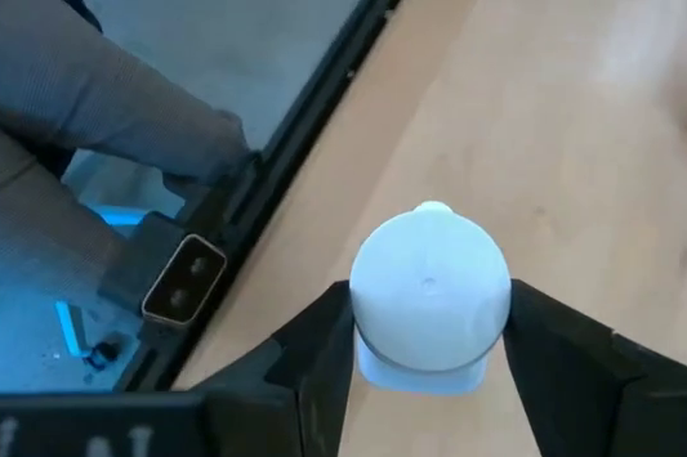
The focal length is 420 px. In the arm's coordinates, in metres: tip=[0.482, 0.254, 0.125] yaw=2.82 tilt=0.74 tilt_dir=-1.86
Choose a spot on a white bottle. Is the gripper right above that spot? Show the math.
White bottle: at (429, 270)
Where the gripper would land: (429, 303)
Error right in the image ≈ -0.001 m
Error up in the image ≈ 0.006 m
Image right, in the arm's axes = (cos(yaw), sin(yaw)) = (cos(2.82), sin(2.82)) = (-0.949, 0.316)
Image up, in the arm's axes = (-sin(yaw), cos(yaw)) = (-0.316, -0.949)
Move = error right × image right + error up × image up = -0.001 × (-0.949, 0.316) + 0.006 × (-0.316, -0.949) = (-0.001, -0.006) m
New position = tip + move = (0.482, 0.254) + (-0.001, -0.006) = (0.481, 0.248) m
Length of the move = √((-0.001)² + (-0.006)²) = 0.006 m
Lined up (within 0.02 m)? 0.006 < 0.02, so yes
